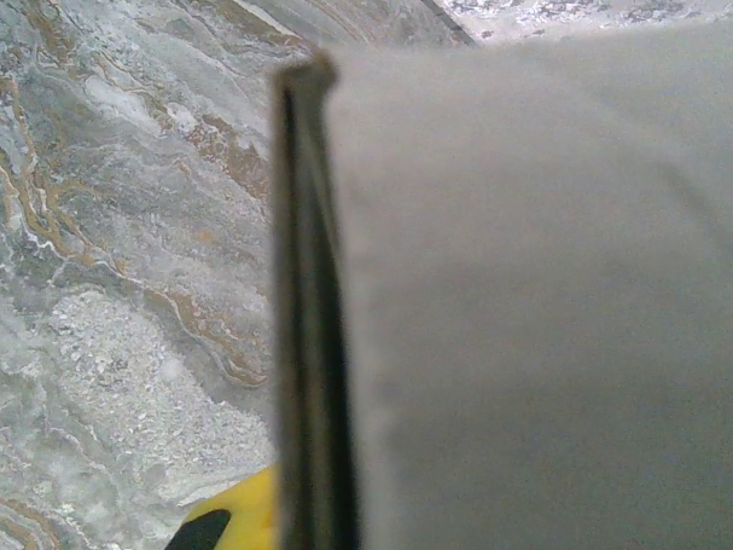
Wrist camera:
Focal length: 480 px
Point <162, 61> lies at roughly 250 mm from the camera.
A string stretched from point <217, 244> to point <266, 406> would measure 107 mm.
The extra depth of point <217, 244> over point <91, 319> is 52 mm.
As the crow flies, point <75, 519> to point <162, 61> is 230 mm.
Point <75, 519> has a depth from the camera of 217 mm.
